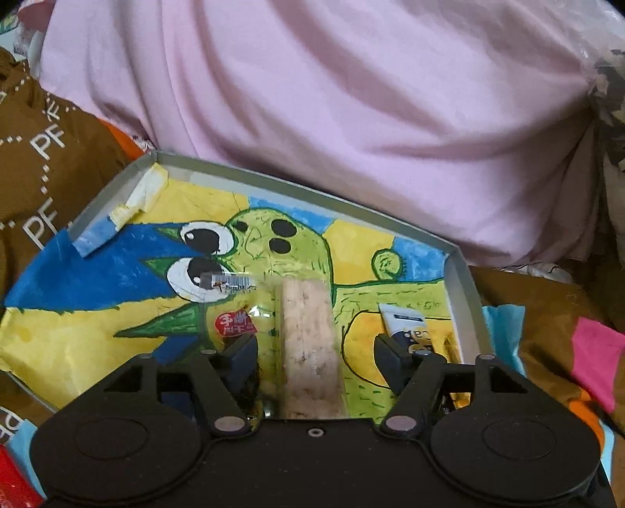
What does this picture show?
A black gripper is in front of a shallow tray painted with a green cartoon creature, with wrapped items in it and pink fabric behind.
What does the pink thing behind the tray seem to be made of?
Fabric
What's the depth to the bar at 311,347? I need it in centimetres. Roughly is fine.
The camera is separated from the bar at 311,347 by 17 cm.
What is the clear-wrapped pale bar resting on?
The painted tray
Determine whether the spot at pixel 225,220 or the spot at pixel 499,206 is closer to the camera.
Looking at the spot at pixel 225,220 and the spot at pixel 499,206, what sits nearer the lens is the spot at pixel 225,220.
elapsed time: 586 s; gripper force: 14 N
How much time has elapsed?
586 s
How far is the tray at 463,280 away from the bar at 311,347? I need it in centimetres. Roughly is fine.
The Euclidean distance from the tray at 463,280 to the bar at 311,347 measures 18 cm.
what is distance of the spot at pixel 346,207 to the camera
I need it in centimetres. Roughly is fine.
From the viewpoint of this photo, the spot at pixel 346,207 is 28 cm away.
